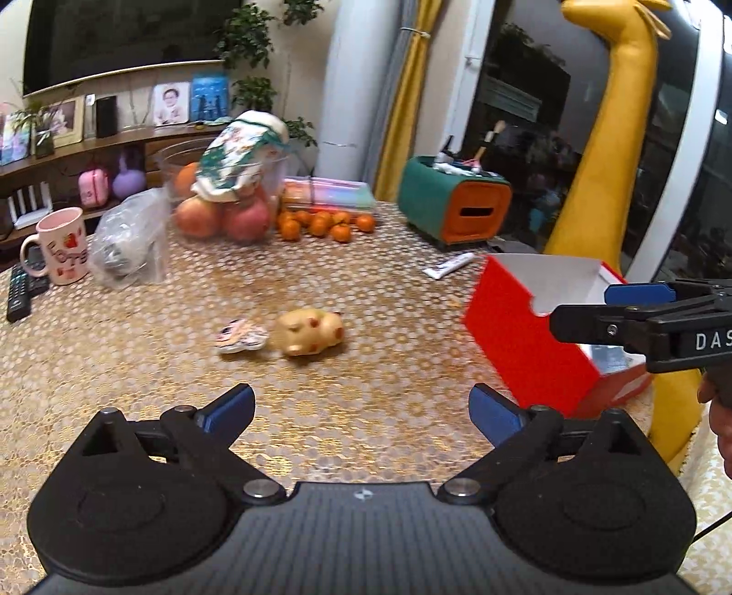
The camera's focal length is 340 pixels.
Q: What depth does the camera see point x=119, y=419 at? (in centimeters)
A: 7.8 centimeters from the camera.
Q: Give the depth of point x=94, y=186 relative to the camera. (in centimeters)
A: Its depth is about 113.8 centimeters.
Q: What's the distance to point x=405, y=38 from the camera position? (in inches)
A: Roughly 49.2 inches.
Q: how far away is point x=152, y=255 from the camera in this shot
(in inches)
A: Its depth is about 16.3 inches.
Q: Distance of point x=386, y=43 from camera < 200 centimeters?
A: yes
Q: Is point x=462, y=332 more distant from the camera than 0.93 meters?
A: no
